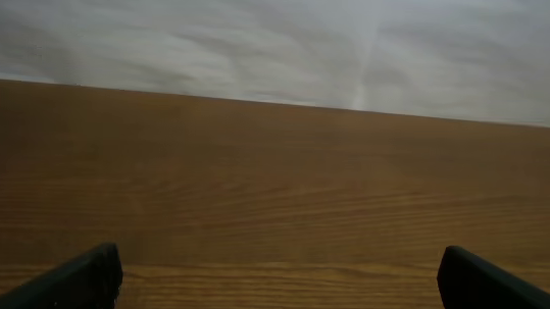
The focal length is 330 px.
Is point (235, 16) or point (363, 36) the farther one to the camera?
point (363, 36)

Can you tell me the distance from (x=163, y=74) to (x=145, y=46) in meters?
0.06

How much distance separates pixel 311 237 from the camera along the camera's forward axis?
35.7cm

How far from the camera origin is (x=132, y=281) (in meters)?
0.29

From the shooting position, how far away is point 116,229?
332 millimetres

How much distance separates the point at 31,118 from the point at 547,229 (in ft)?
2.39

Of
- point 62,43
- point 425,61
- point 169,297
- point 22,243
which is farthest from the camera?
point 425,61

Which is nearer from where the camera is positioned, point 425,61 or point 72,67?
point 72,67

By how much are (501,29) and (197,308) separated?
2.337 feet

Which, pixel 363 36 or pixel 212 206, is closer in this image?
pixel 212 206

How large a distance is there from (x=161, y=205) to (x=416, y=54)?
1.783 feet

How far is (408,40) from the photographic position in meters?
0.62

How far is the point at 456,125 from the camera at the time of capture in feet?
2.25

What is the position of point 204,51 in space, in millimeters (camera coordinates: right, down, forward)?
(-127, -187, 594)

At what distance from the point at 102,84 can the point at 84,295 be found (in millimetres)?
613

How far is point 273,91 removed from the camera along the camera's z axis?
0.65 m

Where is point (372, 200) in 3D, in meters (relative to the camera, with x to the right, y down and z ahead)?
(0.126, 0.059, 0.426)

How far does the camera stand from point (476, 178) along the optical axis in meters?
0.51

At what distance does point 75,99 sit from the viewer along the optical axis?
1.835ft

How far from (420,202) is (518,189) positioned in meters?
0.19

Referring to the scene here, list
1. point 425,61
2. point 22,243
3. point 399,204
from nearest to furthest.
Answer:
point 22,243 < point 399,204 < point 425,61

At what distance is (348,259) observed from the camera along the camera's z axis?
0.34m

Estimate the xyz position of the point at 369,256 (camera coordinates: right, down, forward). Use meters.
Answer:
(0.098, 0.105, 0.343)
